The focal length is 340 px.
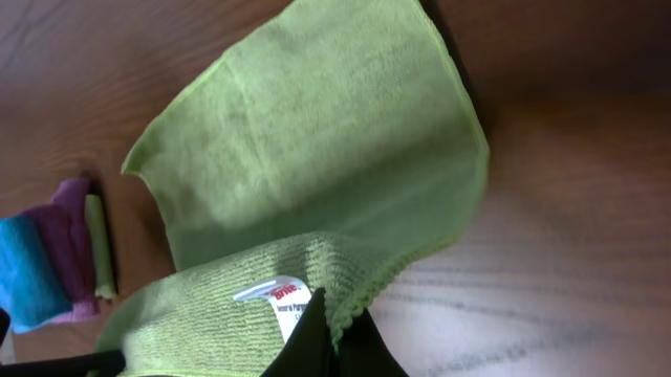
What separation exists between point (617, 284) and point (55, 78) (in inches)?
25.81

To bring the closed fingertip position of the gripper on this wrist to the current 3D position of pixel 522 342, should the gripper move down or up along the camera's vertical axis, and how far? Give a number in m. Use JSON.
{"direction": "down", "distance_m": 0.044}

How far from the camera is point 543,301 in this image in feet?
0.537

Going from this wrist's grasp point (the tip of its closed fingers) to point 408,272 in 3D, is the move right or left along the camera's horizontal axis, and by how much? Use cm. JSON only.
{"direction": "right", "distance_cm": 4.5}

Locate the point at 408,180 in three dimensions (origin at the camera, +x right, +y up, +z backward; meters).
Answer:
(0.044, 0.004, -0.197)

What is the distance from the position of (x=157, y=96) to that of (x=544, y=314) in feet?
1.193

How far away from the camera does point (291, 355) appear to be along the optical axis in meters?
0.059

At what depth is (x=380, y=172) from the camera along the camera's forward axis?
0.207 meters

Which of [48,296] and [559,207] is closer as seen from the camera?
[559,207]

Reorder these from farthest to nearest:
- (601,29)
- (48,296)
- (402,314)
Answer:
(48,296) → (402,314) → (601,29)

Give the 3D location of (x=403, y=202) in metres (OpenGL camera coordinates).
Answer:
(0.042, -0.009, -0.200)

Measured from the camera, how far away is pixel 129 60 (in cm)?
36.7

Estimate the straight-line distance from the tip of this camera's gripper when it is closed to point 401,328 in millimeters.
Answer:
131

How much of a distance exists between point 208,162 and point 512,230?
23.5 centimetres

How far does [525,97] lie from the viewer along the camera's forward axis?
0.162 meters

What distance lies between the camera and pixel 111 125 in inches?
15.66

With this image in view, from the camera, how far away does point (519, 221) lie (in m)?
0.168

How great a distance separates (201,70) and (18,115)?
517 mm

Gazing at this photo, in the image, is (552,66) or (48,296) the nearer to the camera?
(552,66)

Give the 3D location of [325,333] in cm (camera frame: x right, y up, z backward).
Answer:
(-0.1, -2.9, -6.7)

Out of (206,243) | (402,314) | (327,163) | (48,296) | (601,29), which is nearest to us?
(601,29)

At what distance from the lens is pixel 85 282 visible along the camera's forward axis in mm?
396

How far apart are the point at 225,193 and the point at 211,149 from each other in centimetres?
4.0

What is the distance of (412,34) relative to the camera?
7.46 inches

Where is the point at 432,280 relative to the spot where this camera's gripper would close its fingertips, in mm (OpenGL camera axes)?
(57, -18, -99)

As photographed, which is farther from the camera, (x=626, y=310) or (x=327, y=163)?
(x=327, y=163)

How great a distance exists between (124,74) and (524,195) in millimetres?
408
